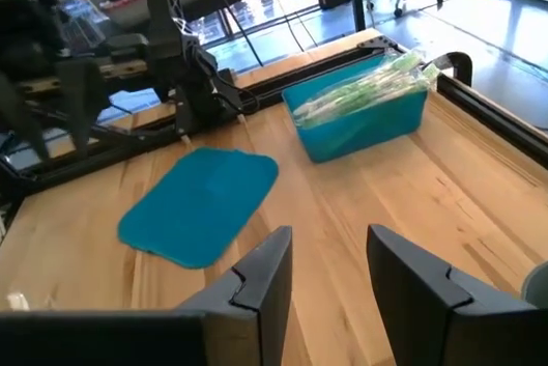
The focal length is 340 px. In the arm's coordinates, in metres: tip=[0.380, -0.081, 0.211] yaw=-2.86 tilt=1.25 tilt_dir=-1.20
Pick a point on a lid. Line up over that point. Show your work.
Lid: at (198, 200)
Spot straight below the gripper: below the image
Gap right in the image ≈ -0.217 m
Gap up in the image ≈ 0.274 m
Image right, in the arm's axes = (cos(yaw), sin(yaw)) = (cos(-2.86), sin(-2.86)) = (-0.961, -0.278)
Image up, in the arm's axes = (-sin(yaw), cos(yaw)) = (0.278, -0.961)
Move = gap right × image right + gap up × image up = -0.217 × (-0.961, -0.278) + 0.274 × (0.278, -0.961) = (0.285, -0.203) m
Target = tip + move = (0.380, -0.081) + (0.285, -0.203) = (0.665, -0.284) m
Distance to move = √(0.285² + (-0.203)²) = 0.350 m
Lined up already (within 0.02 m)? 0.350 ≥ 0.02, so no
